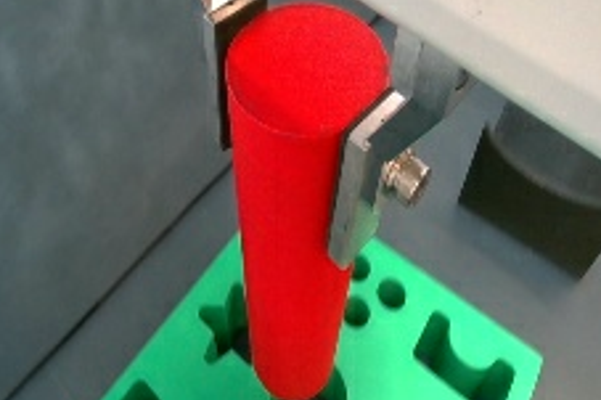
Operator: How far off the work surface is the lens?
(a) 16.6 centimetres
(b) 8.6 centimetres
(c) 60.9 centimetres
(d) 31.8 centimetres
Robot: (d) 31.8 centimetres
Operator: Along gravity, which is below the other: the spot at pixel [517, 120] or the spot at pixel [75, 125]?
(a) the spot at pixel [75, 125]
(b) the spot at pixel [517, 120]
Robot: (b) the spot at pixel [517, 120]
